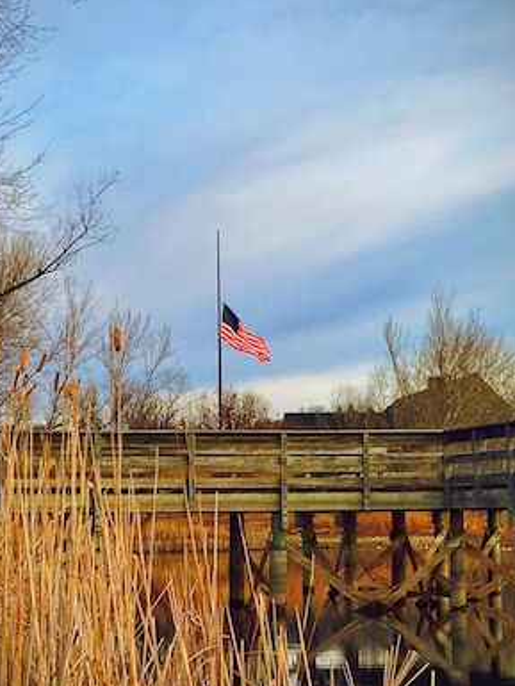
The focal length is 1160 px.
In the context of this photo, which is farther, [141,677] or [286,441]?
[286,441]

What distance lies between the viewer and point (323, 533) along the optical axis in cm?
2727

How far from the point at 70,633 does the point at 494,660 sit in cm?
881

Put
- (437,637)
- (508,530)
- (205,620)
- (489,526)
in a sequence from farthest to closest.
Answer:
(508,530), (489,526), (437,637), (205,620)

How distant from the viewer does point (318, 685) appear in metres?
9.73

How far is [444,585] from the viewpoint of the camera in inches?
644

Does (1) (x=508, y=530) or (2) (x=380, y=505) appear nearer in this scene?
(2) (x=380, y=505)

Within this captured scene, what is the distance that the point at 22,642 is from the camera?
174 inches

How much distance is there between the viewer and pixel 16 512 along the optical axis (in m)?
5.18

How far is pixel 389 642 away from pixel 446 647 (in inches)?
27.7

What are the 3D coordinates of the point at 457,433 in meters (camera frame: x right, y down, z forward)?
(2.51, 1.15, 14.73)

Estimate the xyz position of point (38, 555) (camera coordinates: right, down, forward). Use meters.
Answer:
(-0.93, 0.90, 4.87)

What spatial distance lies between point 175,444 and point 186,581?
395 inches

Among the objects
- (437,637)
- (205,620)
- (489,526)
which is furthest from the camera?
(489,526)

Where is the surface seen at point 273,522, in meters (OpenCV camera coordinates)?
(0.20, 2.24, 14.39)

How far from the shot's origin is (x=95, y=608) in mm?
3999

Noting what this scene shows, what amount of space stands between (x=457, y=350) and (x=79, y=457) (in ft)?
83.7

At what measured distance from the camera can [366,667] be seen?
11.3m

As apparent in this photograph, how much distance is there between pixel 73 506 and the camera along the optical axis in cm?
443

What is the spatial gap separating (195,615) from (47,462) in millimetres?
1009

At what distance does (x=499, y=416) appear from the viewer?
2819cm

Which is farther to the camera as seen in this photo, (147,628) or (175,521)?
(175,521)

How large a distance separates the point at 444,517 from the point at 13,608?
1205cm
